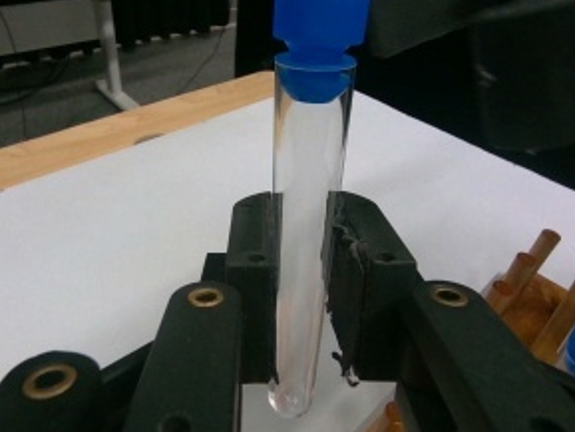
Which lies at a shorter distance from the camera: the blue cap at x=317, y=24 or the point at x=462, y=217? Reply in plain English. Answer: Comparing how far the blue cap at x=317, y=24 and the point at x=462, y=217 are from the camera, the nearer is the blue cap at x=317, y=24.
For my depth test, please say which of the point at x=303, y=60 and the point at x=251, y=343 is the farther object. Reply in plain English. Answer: Between the point at x=303, y=60 and the point at x=251, y=343, the object deeper in the scene is the point at x=251, y=343.
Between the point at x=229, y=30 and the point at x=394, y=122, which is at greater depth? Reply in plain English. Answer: Comparing the point at x=394, y=122 and the point at x=229, y=30, the more distant object is the point at x=229, y=30.
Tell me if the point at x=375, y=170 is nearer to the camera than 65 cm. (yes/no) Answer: Yes.
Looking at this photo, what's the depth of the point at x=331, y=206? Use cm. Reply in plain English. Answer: The distance from the camera to the point at x=331, y=206 is 7.6 cm.
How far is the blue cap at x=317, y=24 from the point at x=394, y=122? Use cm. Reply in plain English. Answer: Measured point to point, the blue cap at x=317, y=24 and the point at x=394, y=122 are 45.7 cm apart.
